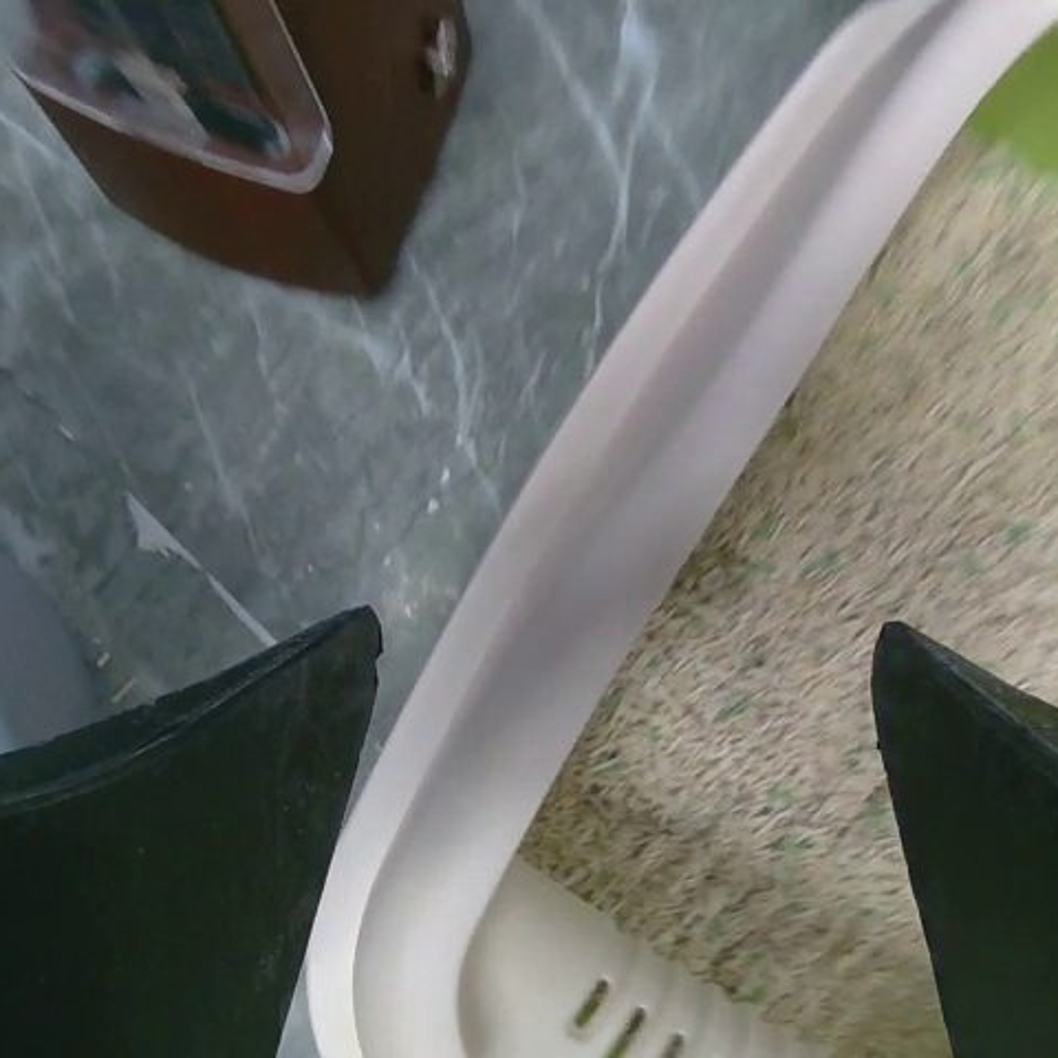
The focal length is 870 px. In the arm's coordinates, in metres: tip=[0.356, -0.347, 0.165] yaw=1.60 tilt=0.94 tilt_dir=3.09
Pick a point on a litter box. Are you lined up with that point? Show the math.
Litter box: pixel (448, 953)
Spot straight below the gripper: (617, 631)
Error right in the picture: about -0.034 m
Error up in the picture: about -0.072 m
Picture right, in the arm's axes = (cos(yaw), sin(yaw)) = (cos(1.60), sin(1.60)) = (-0.029, 1.000)
Picture up, in the arm's axes = (-sin(yaw), cos(yaw)) = (-1.000, -0.029)
Move = error right * picture right + error up * picture up = -0.034 * (-0.029, 1.000) + (-0.072) * (-1.000, -0.029) = (0.073, -0.032) m
New position = tip + move = (0.356, -0.347) + (0.073, -0.032) = (0.429, -0.379) m
Length of the move = sqrt(0.073^2 + (-0.032)^2) = 0.080 m
Lined up (within 0.02 m)? 0.080 >= 0.02, so no
